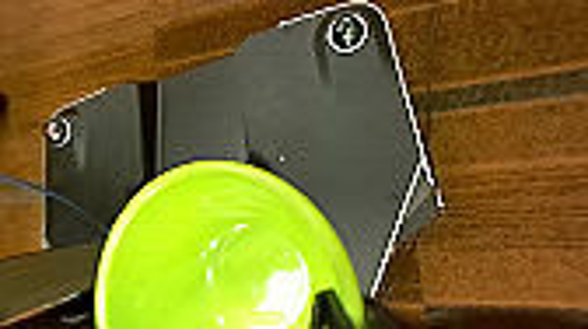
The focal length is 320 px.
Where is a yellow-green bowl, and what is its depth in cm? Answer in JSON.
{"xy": [218, 253], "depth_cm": 16.9}
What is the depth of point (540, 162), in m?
0.594
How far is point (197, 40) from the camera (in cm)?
82.2
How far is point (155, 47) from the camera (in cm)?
86.1
